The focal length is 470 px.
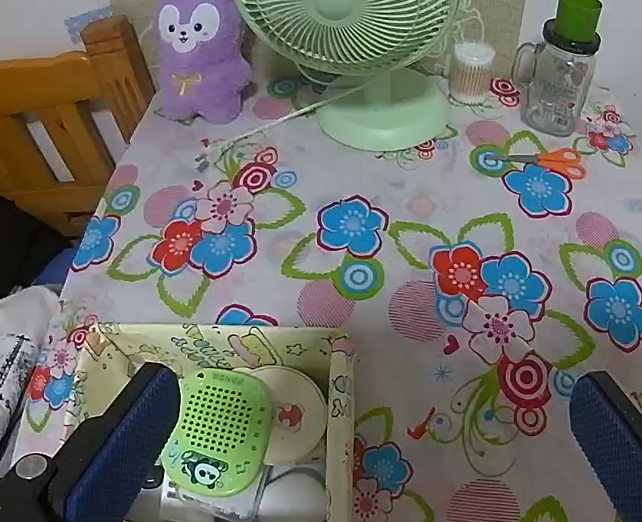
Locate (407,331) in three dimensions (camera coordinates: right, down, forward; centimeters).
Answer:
(7.6, 6.3, 40.7)

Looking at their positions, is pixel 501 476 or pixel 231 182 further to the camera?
pixel 231 182

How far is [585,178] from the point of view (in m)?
0.490

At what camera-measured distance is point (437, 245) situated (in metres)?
0.459

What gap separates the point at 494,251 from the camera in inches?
17.60

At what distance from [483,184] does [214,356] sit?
34.3 cm

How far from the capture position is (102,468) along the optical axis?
0.263 feet

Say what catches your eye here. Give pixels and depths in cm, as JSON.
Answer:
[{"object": "fabric storage box", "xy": [341, 415], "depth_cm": 27.9}, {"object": "purple plush toy", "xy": [203, 43], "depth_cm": 53.1}, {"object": "round cream disc", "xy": [295, 411], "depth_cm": 31.9}, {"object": "green desk fan", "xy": [348, 4], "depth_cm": 36.0}, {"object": "green speaker-like gadget", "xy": [214, 430], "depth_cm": 30.1}, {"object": "table", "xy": [613, 234], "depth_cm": 43.9}]

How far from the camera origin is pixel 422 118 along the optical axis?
551 mm

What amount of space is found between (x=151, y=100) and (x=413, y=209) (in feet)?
1.483

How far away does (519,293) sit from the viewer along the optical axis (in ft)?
1.364

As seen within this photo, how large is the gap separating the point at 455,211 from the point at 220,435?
0.327 meters

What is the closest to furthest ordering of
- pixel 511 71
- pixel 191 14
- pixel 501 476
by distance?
pixel 501 476, pixel 191 14, pixel 511 71

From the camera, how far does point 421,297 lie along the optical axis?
16.80 inches

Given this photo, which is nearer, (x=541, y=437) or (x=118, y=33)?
(x=541, y=437)

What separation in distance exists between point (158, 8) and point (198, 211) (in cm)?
28.4

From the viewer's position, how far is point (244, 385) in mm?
319

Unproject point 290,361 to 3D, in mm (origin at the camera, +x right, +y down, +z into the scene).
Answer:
(-22, 73, 336)
